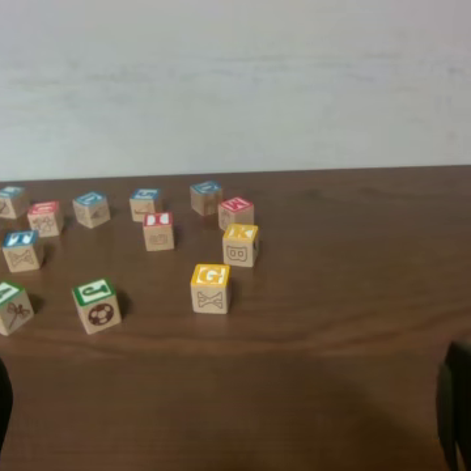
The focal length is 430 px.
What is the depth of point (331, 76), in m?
0.56
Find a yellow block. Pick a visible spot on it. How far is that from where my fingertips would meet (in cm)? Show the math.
Where the fingertips would meet: pixel (215, 389), depth ~ 9.5 cm
Yellow block: pixel (211, 275), depth ~ 35.7 cm
Ahead = object depth - fingertip depth = 35.7 - 9.5 = 26.2 cm
Right of the fingertips ~ -0.4 cm
Down from the fingertips ~ 0.0 cm
Distance = sqrt(ahead**2 + right**2 + down**2) = sqrt(26.2**2 + (-0.4)**2 + 0.0**2) = 26.2 cm
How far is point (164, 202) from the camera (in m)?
0.55
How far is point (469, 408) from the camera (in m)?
0.08
